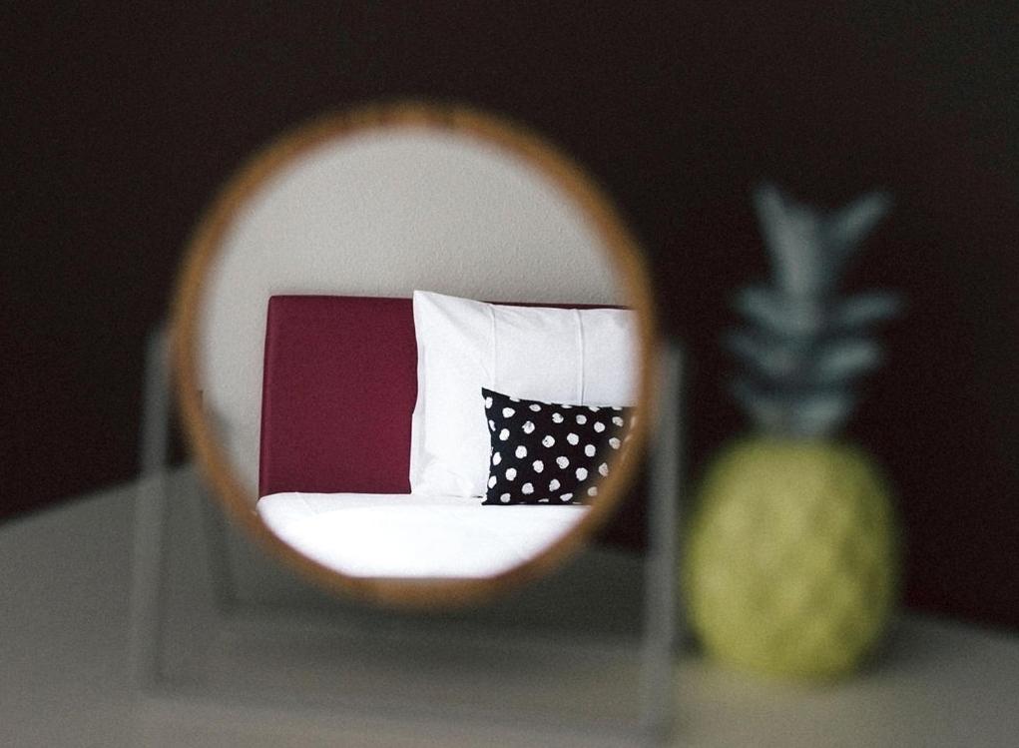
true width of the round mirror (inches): 7.8
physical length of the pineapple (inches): 7.5
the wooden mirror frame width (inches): 8.0
